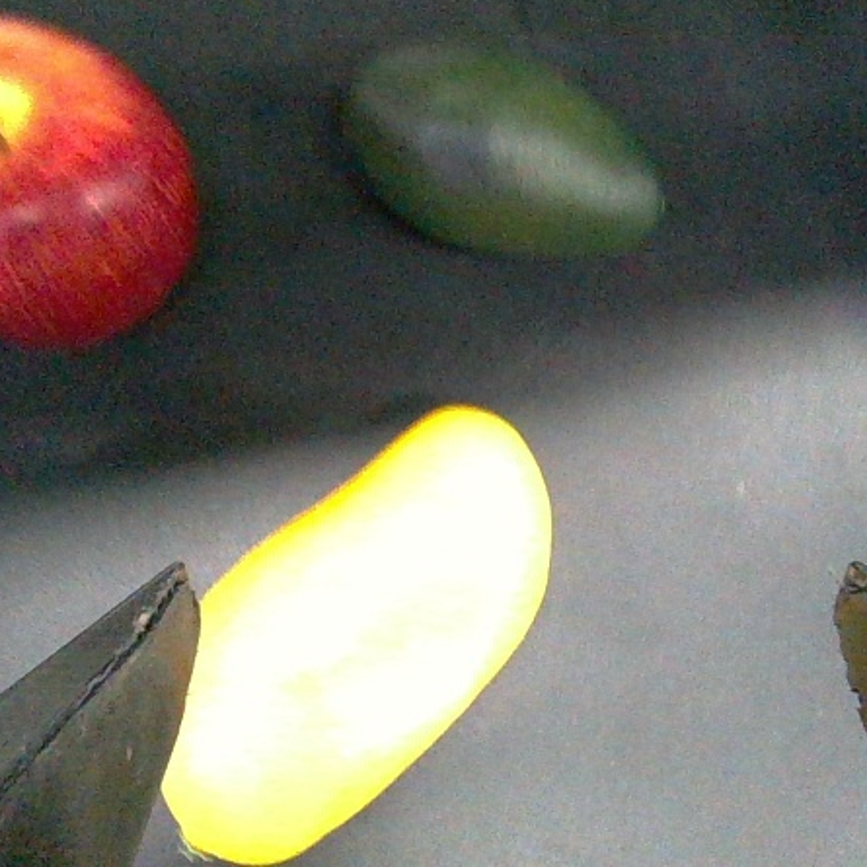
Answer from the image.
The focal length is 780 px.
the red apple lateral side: Left.
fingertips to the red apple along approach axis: 0.079 metres.
